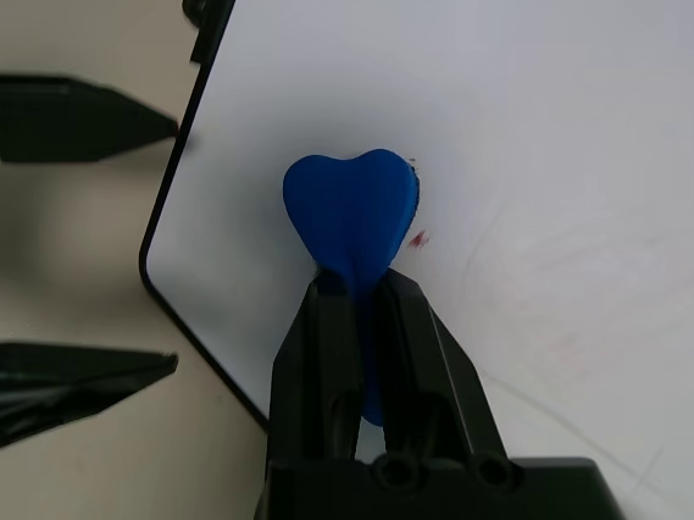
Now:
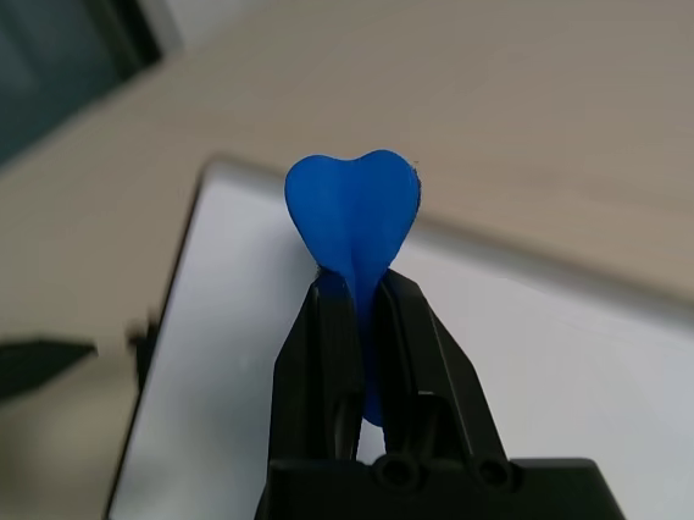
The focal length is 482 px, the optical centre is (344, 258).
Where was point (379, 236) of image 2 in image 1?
moved
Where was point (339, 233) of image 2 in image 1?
moved
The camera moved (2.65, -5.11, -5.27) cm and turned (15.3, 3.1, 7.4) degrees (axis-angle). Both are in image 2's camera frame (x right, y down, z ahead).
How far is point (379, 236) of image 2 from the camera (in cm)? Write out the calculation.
Match in image 1: it moved, so can't triangulate
Depth: about 11.7 cm
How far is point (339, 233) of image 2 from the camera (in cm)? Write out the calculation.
Match in image 1: it moved, so can't triangulate
Depth: about 11.8 cm
